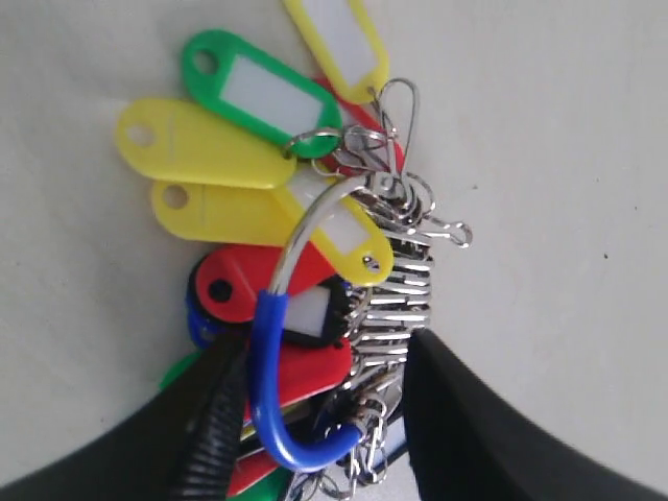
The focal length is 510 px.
Determine whether the surface at x=638, y=89 or the surface at x=81, y=248 is closer to the camera.
Answer: The surface at x=81, y=248.
How far back from the lens is the surface at x=432, y=209, in cm? A rough figure will do.
Answer: About 18cm.
How far from the camera would you say the surface at x=19, y=444 is, in cm? A rough figure will do.
Answer: About 13cm.
